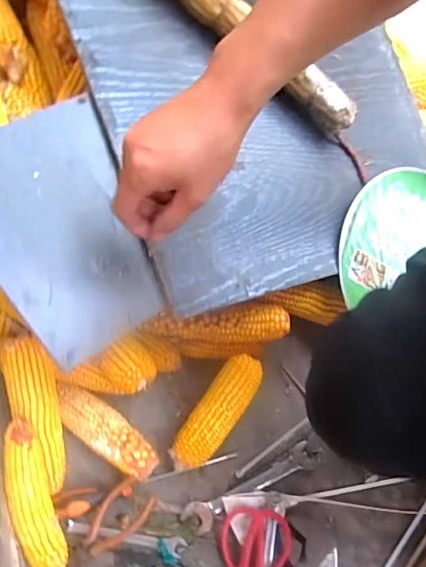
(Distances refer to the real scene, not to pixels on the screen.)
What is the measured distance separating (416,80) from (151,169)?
61.5 cm

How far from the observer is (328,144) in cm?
65.6

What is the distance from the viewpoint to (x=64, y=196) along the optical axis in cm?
49.0

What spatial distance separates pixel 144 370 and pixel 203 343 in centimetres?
9.7

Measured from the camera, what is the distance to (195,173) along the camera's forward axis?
0.381 m

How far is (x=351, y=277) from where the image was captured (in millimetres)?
610

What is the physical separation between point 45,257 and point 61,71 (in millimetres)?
321

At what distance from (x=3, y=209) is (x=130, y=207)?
0.471 feet

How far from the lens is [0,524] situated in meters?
0.473

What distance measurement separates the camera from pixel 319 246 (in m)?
0.599

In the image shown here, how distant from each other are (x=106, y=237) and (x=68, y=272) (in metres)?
0.055

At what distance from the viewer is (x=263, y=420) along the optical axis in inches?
24.22

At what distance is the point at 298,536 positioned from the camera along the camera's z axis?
1.730 ft

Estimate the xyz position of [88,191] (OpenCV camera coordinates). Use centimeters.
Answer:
(-12.9, -8.2, 50.3)

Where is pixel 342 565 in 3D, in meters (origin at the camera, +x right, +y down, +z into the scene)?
(0.161, 0.357, 0.517)

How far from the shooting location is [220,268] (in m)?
0.527

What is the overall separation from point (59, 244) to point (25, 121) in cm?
12.4

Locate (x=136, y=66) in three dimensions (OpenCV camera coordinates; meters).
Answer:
(-0.085, -0.222, 0.569)
